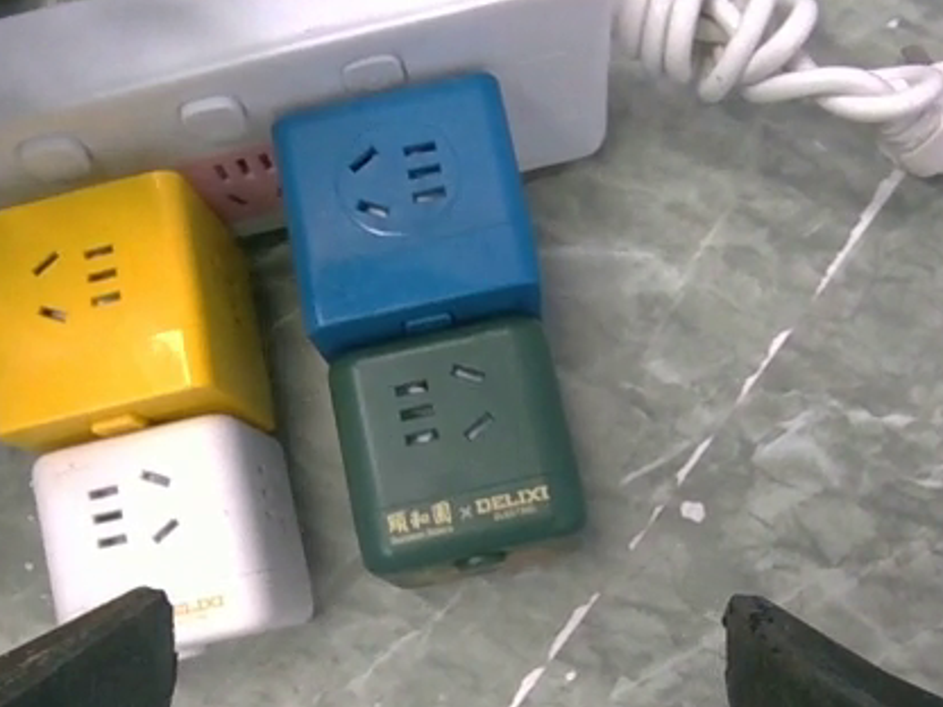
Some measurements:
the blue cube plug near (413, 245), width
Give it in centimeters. 5.8cm
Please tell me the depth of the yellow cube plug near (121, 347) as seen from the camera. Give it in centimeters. 24.4cm
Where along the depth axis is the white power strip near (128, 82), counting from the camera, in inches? 9.1in
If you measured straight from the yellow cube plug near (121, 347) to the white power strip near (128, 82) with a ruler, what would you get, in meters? 0.063m
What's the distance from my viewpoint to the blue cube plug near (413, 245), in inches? 9.5in
